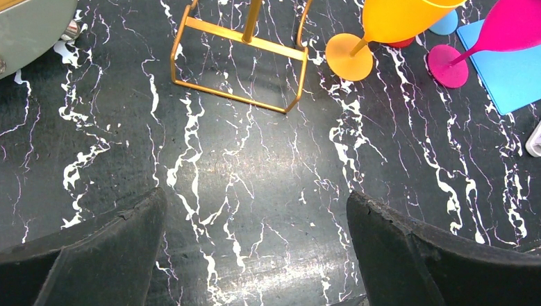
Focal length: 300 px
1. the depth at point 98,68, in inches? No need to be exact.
14 in
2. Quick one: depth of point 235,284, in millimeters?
335 mm
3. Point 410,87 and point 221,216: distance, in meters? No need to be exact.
0.34 m
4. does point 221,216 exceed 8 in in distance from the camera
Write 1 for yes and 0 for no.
1
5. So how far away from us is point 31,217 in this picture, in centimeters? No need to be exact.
30 cm
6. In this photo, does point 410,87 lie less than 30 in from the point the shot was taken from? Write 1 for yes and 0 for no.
1
